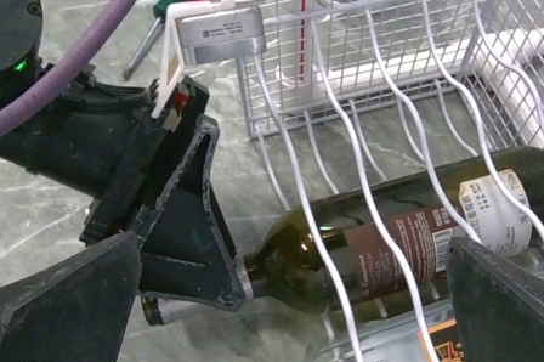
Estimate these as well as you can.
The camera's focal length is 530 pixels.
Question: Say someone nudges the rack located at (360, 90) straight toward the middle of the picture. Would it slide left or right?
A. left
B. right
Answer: A

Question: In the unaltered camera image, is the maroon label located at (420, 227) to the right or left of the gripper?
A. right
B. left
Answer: A

